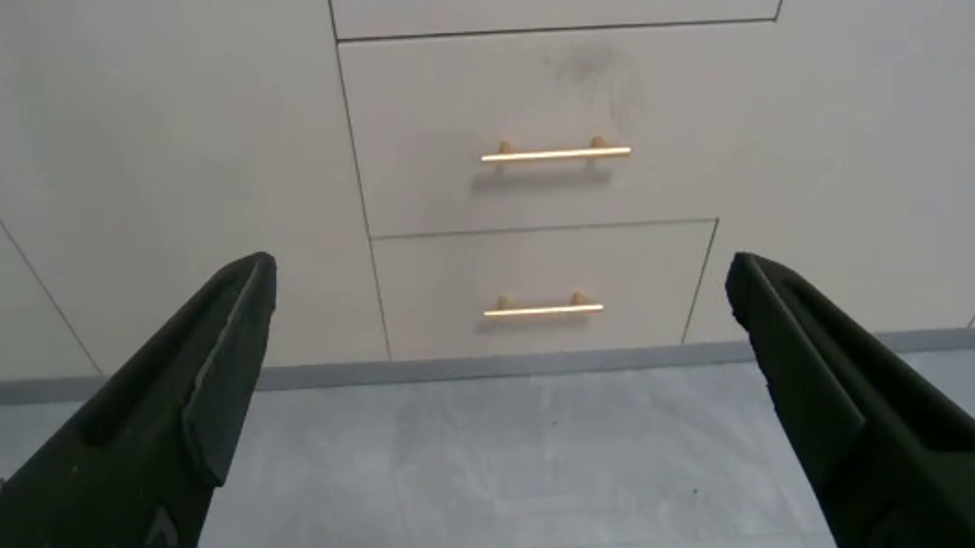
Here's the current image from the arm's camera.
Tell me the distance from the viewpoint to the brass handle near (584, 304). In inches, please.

Maybe 31.4 inches.

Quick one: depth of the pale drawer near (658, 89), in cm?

It's 59.5 centimetres away.

